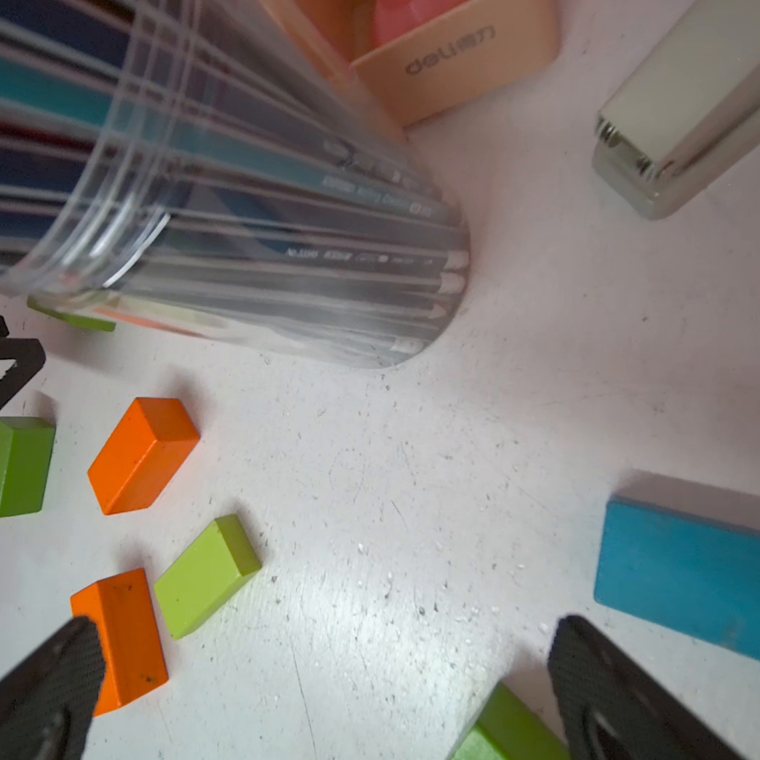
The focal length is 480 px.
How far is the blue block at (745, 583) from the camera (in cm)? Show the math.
True size: about 3.1 cm
Endpoints: (729, 649), (758, 532)
Apparent size = sqrt((758 - 729)^2 + (649 - 532)^2) = 121 px
Depth = focal length * true size / apparent size = 480 * 3.1 / 121 = 12.3 cm
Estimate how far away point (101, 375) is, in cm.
32.4
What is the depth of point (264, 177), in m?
0.100
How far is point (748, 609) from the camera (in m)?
0.128
